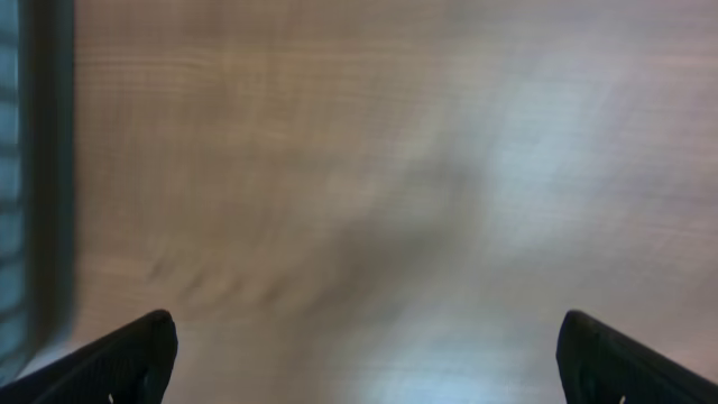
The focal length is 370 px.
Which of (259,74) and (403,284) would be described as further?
(259,74)

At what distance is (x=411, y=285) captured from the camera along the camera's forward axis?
8.87 inches

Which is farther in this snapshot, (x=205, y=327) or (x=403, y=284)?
(x=205, y=327)

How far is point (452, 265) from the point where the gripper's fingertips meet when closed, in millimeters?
136

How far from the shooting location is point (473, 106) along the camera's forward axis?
0.215 m

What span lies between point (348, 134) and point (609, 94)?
15.0cm

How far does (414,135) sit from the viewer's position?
22.4 cm

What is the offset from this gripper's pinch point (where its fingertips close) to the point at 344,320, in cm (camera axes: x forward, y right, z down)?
(14.1, -0.9, 4.2)

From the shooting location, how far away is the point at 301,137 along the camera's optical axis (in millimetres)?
243

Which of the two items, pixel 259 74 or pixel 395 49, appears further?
pixel 259 74

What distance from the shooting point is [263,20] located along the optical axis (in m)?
0.249

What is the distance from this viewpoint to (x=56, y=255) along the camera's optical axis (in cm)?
27.6

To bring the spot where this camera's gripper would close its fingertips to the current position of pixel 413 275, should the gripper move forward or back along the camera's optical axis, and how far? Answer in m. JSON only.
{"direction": "forward", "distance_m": 0.130}

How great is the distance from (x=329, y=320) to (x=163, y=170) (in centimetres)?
16.6

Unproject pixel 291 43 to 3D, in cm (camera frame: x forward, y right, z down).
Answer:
(24.4, -4.7, -10.8)

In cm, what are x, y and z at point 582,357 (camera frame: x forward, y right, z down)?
(7.8, 4.8, 3.3)

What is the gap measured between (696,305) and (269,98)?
10.81 inches

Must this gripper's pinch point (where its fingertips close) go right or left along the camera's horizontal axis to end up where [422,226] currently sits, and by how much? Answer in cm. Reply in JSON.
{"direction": "right", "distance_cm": 3.9}

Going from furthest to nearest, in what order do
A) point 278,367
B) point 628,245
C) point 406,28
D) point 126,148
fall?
point 126,148, point 278,367, point 406,28, point 628,245

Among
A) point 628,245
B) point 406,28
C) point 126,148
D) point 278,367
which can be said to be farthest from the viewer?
point 126,148

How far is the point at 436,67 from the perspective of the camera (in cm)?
22.0

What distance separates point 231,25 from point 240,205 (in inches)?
5.03

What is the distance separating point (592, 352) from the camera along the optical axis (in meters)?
0.075

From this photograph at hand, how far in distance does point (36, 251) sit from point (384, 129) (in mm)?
263

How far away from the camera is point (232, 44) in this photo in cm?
25.5

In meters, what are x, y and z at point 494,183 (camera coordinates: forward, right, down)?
(0.212, 0.078, -0.012)

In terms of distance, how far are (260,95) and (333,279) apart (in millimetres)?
134
